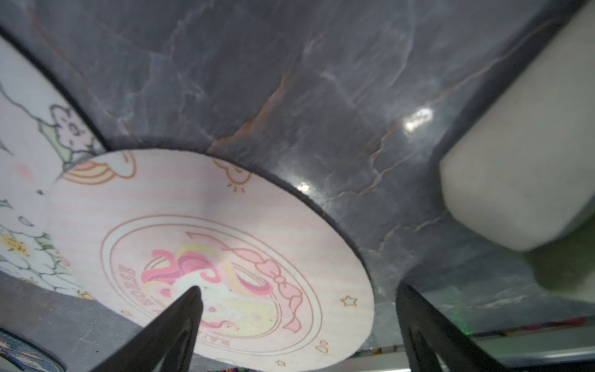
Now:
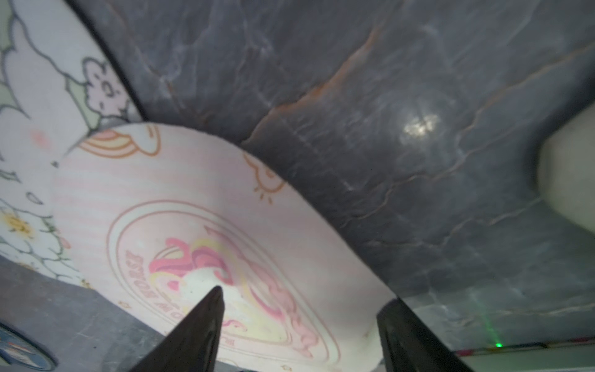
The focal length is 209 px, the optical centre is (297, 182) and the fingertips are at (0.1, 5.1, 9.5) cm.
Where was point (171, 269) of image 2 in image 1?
[161, 278]
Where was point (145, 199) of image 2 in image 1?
[128, 217]
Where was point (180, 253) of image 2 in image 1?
[166, 262]
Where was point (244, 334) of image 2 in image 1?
[237, 334]
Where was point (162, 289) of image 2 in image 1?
[157, 297]
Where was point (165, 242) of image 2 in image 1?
[151, 255]
